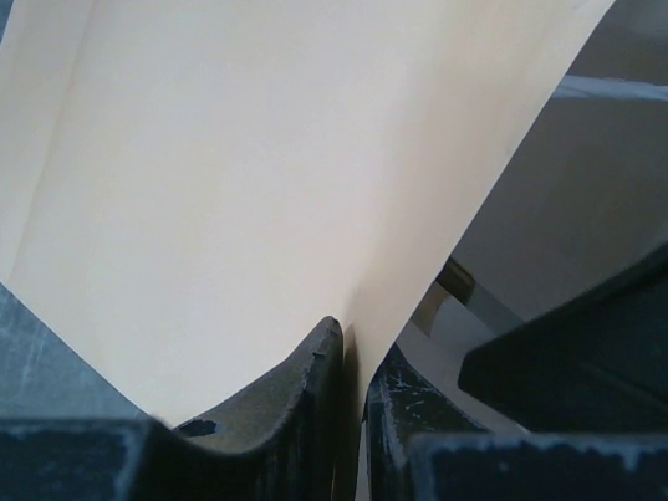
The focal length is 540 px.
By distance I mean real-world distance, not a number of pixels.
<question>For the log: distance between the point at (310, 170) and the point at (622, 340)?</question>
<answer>4.0in</answer>
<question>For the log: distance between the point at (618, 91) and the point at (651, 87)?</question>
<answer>0.5in</answer>
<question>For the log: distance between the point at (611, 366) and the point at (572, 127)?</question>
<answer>6.3in</answer>
